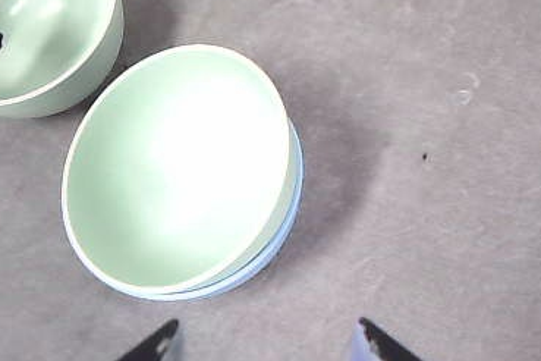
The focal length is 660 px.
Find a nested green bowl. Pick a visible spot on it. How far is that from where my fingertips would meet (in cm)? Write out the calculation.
Where the fingertips would meet: at (269, 337), depth: about 13.4 cm
Nested green bowl: at (178, 168), depth: about 40.9 cm
Forward = object depth - fingertip depth = 40.9 - 13.4 = 27.5 cm
Right of the fingertips: about -5.7 cm
Down from the fingertips: about -5.2 cm
Total distance = sqrt(forward^2 + right^2 + down^2) = sqrt(27.5^2 + (-5.7)^2 + (-5.2)^2) = 28.6 cm
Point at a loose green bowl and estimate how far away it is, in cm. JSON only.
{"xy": [31, 22], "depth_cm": 48.0}
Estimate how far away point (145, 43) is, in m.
0.47
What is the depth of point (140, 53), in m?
0.47
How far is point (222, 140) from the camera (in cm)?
40.5
